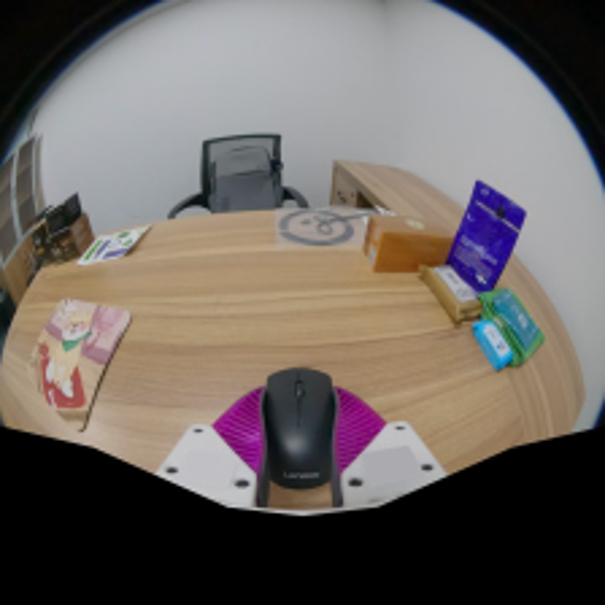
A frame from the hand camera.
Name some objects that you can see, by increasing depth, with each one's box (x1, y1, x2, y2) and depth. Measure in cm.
1. blue small packet: [473, 319, 513, 370]; 26.3 cm
2. brown snack package: [419, 265, 481, 327]; 29.3 cm
3. purple pouch: [446, 181, 527, 292]; 31.4 cm
4. black mesh office chair: [167, 135, 308, 219]; 95.5 cm

